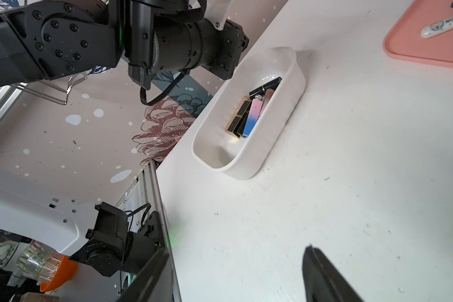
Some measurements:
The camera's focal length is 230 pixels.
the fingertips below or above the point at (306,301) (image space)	above
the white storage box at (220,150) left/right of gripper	left
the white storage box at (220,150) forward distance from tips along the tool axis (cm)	35.3
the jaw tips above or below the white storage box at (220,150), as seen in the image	below
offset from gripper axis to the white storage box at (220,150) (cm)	3.7 left, then 16.4 down
